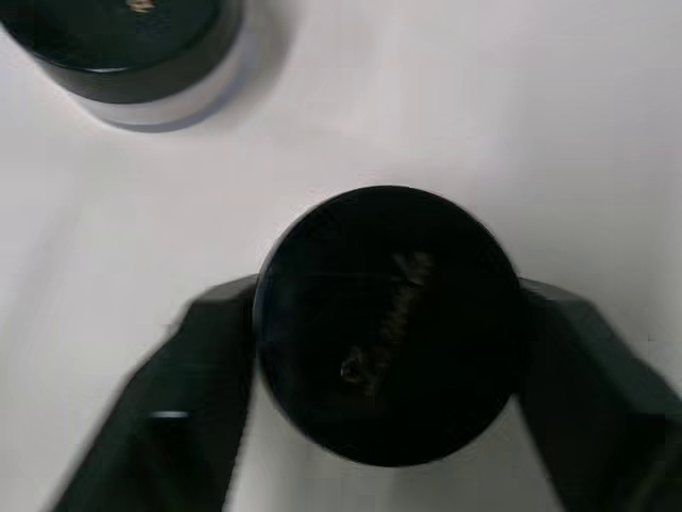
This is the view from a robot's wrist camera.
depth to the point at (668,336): 110 mm.
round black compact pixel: (389,325)
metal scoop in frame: N.
